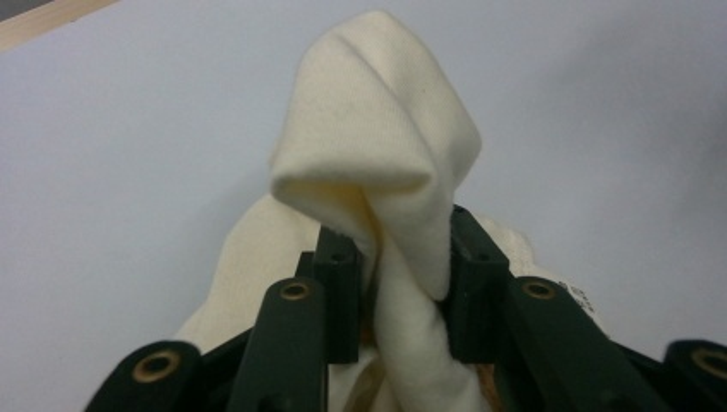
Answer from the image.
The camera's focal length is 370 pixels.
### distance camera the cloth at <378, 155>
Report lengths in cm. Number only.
6.4

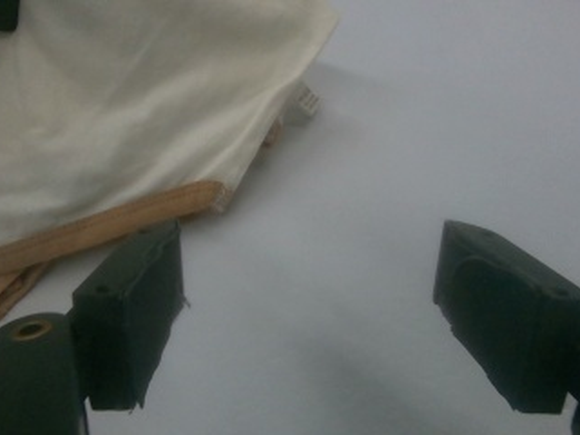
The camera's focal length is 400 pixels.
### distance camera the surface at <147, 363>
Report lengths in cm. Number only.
7.7

